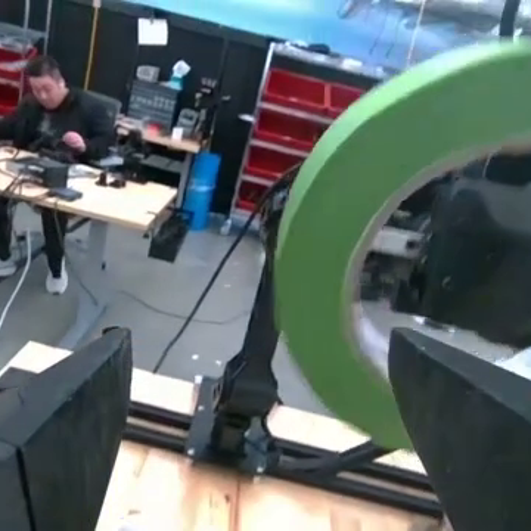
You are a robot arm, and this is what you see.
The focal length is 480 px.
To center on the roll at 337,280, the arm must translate right.
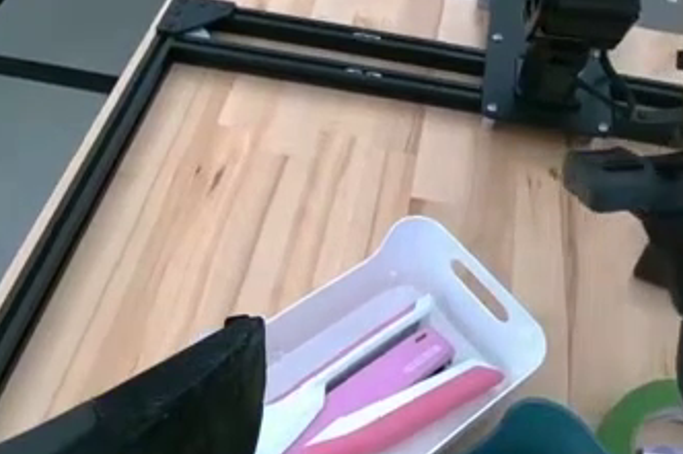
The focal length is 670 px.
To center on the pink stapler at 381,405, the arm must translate left.
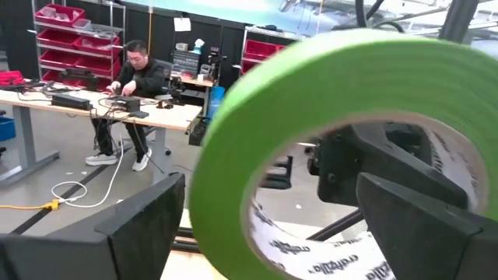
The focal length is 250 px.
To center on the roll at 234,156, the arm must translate left.
